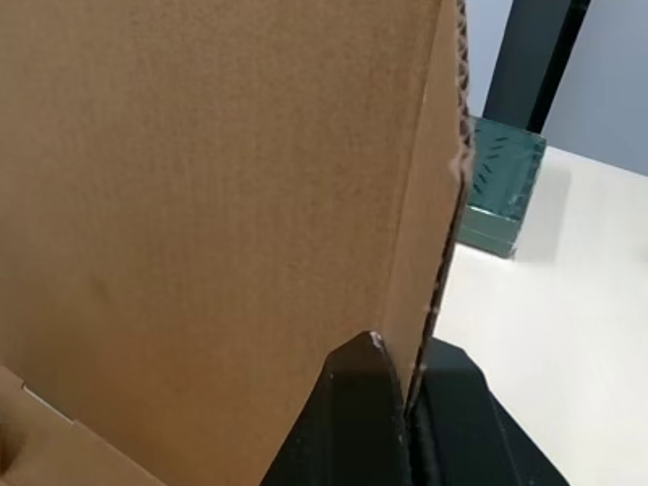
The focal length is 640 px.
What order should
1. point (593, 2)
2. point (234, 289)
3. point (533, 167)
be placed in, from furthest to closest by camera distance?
1. point (593, 2)
2. point (533, 167)
3. point (234, 289)

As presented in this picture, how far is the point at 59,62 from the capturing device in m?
0.14

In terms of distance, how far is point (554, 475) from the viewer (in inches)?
2.55

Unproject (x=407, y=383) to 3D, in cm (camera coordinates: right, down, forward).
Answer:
(1.0, 1.7, 7.6)

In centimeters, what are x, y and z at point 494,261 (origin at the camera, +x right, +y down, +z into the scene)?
(11.7, 1.4, 43.8)

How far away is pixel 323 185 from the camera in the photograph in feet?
0.37

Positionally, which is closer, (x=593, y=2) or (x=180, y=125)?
(x=180, y=125)

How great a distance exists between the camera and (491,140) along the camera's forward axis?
1.732ft

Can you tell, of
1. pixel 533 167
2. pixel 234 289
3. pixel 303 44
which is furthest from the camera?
pixel 533 167

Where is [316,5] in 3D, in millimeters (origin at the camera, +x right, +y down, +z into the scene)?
(-1, -36, 100)

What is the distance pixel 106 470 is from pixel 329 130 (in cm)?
17.5

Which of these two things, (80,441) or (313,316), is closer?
(313,316)

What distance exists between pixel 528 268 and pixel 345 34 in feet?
1.22

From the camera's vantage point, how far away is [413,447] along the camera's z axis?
70 millimetres

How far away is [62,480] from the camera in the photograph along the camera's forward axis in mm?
237

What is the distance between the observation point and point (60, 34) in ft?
0.45

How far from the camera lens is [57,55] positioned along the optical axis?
142 millimetres

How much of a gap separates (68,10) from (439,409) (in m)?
0.11

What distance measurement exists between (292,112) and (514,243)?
0.35 metres

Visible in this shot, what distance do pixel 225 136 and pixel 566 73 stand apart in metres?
0.71

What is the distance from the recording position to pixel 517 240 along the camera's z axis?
470mm

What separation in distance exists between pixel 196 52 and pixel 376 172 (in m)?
0.04

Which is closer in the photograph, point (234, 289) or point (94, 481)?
point (234, 289)
